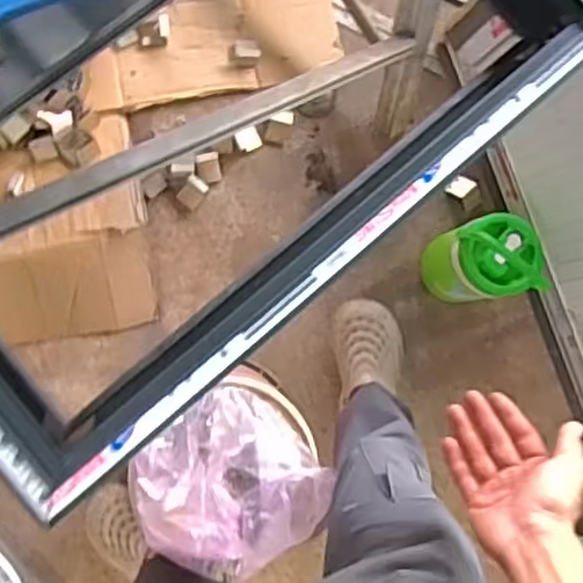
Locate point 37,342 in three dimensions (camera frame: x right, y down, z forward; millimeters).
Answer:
(-460, 92, 1347)

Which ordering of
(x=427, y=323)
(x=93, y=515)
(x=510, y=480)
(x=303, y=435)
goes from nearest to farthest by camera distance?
(x=510, y=480) < (x=303, y=435) < (x=93, y=515) < (x=427, y=323)

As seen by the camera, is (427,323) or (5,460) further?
(427,323)

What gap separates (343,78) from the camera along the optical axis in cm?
106.3

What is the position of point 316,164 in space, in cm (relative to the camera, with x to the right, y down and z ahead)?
(4.9, -24.7, 144.2)

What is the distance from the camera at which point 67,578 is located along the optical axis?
1.339m

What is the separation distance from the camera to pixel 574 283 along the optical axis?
4.399 feet

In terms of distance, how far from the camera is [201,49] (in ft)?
4.664

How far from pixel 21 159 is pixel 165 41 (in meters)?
0.348

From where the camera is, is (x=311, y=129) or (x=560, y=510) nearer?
(x=560, y=510)

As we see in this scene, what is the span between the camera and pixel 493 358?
58.13 inches

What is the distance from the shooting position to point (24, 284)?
1312 mm

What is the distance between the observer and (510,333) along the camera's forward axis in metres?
1.465

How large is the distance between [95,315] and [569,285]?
33.38 inches

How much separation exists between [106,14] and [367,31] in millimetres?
793

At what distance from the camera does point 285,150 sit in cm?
143.1

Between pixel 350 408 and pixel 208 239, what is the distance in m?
0.434

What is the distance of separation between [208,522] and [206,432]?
0.119 meters

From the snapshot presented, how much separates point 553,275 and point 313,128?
0.512 metres

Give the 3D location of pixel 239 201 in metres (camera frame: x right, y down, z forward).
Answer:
(-0.100, -0.173, 1.419)

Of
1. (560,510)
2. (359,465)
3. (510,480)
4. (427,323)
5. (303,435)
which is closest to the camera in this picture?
(560,510)

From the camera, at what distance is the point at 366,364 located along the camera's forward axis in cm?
131.7

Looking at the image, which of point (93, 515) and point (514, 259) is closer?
point (514, 259)
